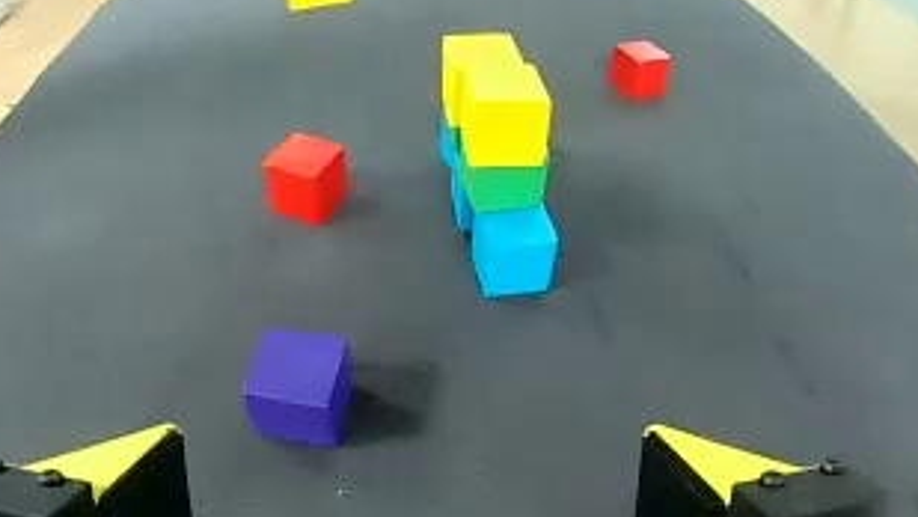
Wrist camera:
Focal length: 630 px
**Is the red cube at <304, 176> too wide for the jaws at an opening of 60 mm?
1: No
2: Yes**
1

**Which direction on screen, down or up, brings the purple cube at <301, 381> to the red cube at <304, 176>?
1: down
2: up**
2

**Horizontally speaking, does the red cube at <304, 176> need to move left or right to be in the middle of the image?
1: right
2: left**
1

